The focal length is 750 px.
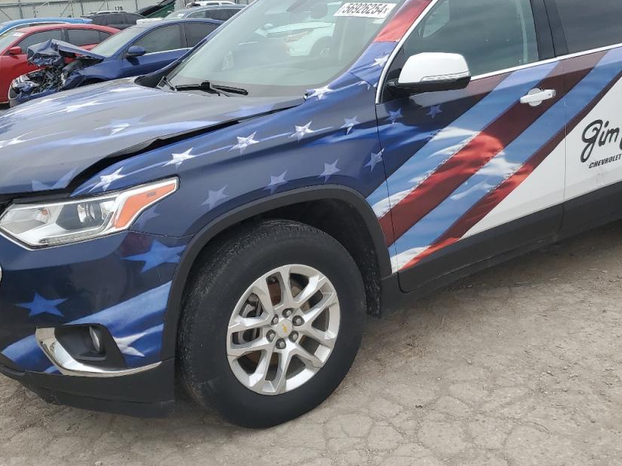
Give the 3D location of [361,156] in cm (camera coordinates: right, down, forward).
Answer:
(21, -31, 306)

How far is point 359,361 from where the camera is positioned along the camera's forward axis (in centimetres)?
362

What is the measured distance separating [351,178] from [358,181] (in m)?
0.04

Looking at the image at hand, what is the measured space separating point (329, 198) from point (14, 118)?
155 centimetres

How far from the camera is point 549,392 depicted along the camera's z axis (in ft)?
10.5

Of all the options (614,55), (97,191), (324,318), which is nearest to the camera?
(97,191)

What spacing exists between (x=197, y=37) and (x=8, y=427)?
9.48 metres

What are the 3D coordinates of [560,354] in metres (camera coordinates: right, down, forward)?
(1.18, 0.58, 3.51)

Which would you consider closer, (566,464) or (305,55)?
(566,464)

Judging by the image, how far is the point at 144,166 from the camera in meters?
2.66

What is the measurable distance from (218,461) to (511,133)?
1951 mm

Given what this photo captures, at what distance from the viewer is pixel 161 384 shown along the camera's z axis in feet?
9.13

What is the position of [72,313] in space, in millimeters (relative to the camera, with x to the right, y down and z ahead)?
(-815, 273, 2648)

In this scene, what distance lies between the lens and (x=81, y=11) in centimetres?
4162

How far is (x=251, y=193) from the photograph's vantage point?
9.17 ft

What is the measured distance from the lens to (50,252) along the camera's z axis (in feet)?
8.62

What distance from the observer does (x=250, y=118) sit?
9.54 feet

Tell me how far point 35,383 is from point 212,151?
107 centimetres

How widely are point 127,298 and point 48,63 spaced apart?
29.9ft

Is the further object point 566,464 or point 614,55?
point 614,55

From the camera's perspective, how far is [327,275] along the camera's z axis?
3020mm

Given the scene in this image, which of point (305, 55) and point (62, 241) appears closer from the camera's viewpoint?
point (62, 241)

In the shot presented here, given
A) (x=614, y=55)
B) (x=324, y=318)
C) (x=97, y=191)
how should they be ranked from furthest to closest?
(x=614, y=55) → (x=324, y=318) → (x=97, y=191)
